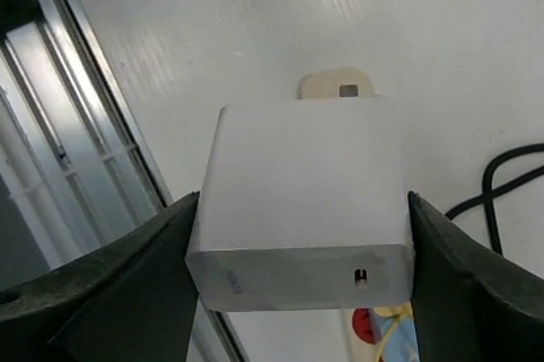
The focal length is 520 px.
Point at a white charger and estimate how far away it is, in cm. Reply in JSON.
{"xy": [301, 173], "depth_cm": 13.6}
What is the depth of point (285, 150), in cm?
14.2
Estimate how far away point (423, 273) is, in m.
0.113
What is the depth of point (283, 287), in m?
0.127
